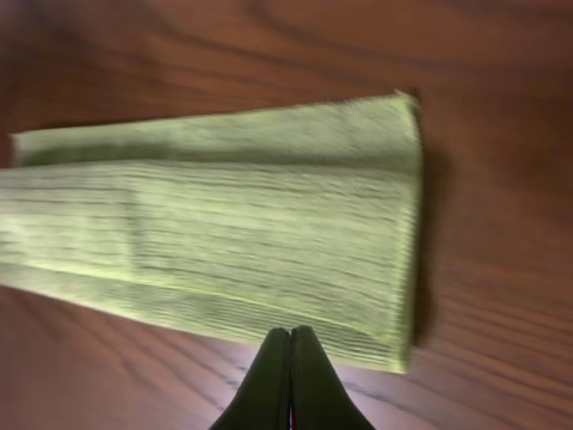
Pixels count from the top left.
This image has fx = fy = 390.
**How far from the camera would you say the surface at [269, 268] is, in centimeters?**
around 19.2 centimeters

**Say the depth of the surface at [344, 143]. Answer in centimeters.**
around 19.1 centimeters

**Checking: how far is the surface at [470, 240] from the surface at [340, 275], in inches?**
around 2.3 inches

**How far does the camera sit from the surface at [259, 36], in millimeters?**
around 211 millimeters

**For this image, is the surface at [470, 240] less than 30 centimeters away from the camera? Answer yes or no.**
yes

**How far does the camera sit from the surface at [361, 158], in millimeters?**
around 188 millimeters

